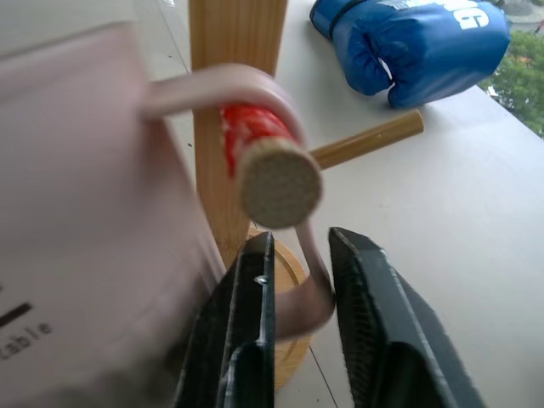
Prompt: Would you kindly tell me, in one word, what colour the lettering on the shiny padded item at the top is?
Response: White

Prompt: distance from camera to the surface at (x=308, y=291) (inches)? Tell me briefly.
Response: It's about 3.8 inches away.

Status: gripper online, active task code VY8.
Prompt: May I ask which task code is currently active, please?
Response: The active task code is VY8.

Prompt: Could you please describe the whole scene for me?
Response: A pale pink mug hangs by its handle from a peg on a wooden stand, with black gripper fingers close to the handle. Behind it is a white surface with a shiny blue padded item resembling a boxing glove. Some greenery is visible at the right edge.

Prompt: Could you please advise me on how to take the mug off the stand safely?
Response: Grip the mug gently by its handle and slide it along the peg until it clears the end.

